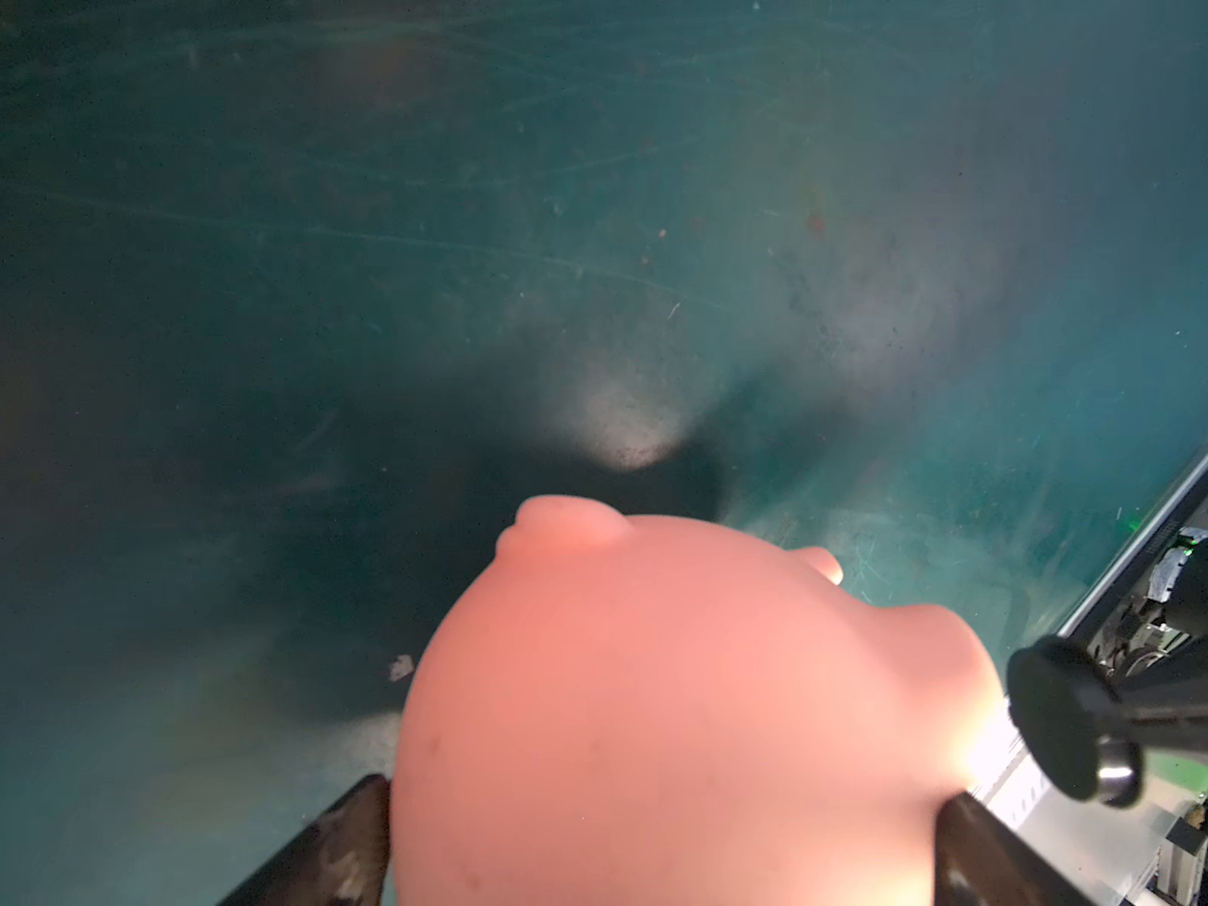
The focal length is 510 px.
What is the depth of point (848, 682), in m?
0.080
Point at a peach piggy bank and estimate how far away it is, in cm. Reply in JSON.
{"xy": [681, 731], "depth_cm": 7.2}
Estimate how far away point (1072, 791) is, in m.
0.125
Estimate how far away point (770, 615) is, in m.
0.083
